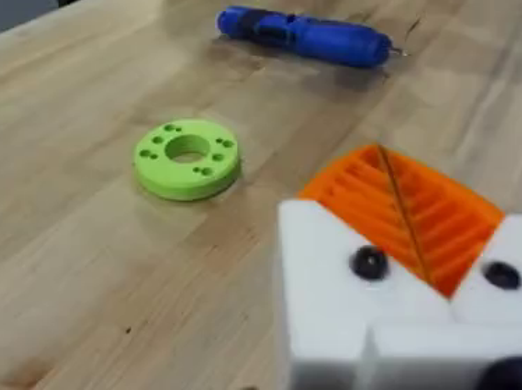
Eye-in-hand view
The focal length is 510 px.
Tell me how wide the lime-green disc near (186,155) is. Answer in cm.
8.6 cm
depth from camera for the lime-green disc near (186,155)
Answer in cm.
44.8 cm
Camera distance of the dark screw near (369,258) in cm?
13.5 cm
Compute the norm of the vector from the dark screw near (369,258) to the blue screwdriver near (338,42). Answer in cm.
44.6 cm
